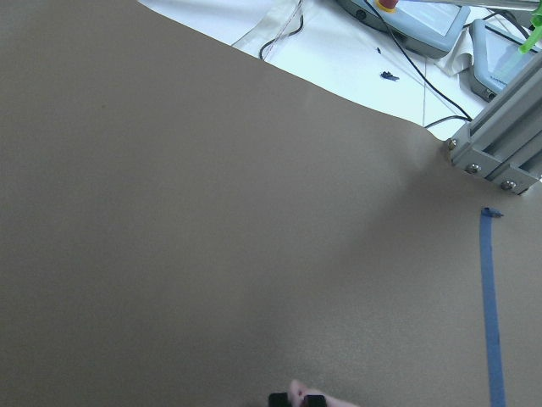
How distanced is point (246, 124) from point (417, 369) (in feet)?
0.615

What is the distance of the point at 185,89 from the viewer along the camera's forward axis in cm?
28.1

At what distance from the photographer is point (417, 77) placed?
59.4 cm

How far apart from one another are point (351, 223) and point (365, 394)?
102 millimetres

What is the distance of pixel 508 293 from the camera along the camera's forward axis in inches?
10.39

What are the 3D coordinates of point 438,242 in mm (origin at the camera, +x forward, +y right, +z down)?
(270, 114, 25)

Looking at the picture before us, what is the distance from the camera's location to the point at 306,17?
59.4 centimetres

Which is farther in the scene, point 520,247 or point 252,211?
point 520,247

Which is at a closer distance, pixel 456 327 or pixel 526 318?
pixel 456 327

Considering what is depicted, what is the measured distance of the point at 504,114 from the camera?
27.6 cm

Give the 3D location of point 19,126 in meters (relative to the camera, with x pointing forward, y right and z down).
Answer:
(0.223, -0.143, -0.045)

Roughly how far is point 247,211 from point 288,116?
9.7 centimetres

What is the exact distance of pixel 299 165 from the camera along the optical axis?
272mm

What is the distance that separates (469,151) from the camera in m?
0.302

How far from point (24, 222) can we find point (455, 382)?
24.1 cm

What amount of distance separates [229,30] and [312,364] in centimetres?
44.7

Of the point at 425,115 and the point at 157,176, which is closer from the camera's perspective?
the point at 157,176

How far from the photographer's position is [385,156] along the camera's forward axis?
30.5cm

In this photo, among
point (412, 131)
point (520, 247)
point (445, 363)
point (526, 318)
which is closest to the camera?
point (445, 363)

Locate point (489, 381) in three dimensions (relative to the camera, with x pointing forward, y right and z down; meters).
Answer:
(0.223, 0.124, 0.099)

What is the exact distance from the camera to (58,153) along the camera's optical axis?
221mm

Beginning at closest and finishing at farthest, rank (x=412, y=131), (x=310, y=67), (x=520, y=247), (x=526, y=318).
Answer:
(x=526, y=318), (x=520, y=247), (x=412, y=131), (x=310, y=67)

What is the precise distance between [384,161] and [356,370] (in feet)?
0.526
